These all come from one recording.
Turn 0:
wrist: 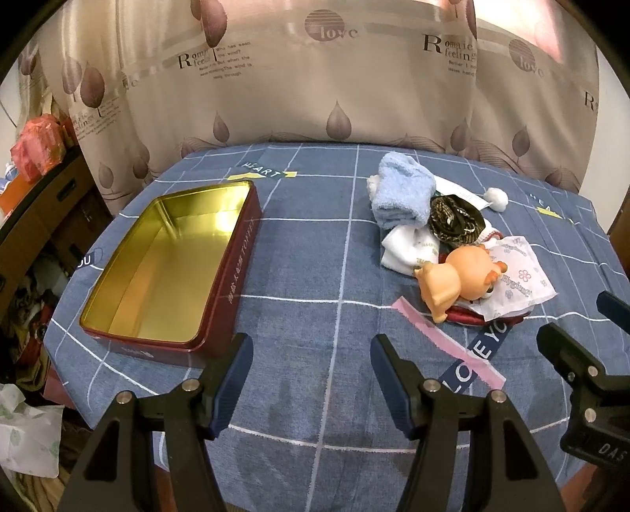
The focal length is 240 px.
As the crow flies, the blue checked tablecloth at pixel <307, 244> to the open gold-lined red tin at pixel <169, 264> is 0.181 metres.
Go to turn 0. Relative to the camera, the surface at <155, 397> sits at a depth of 0.067 metres.
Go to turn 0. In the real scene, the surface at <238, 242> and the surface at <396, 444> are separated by 0.230 metres, point to point.
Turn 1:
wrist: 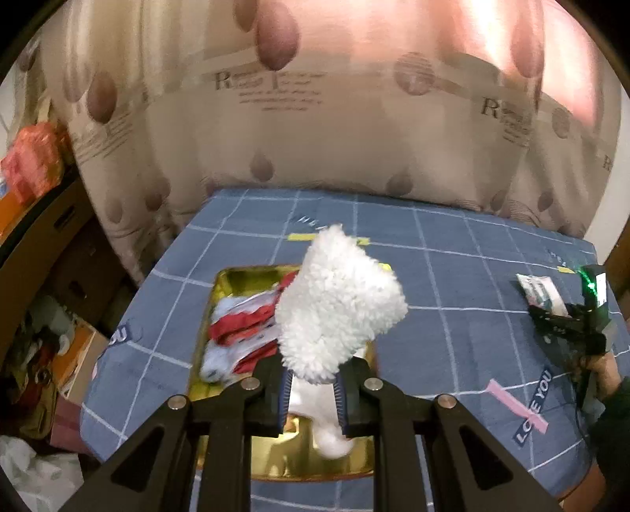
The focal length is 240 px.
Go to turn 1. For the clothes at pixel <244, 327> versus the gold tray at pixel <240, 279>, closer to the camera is the clothes.
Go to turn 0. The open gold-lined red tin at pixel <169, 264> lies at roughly 0.277 metres from the camera.
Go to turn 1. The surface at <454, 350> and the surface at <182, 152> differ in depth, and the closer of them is the surface at <454, 350>.
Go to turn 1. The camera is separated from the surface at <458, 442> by 0.043 metres.
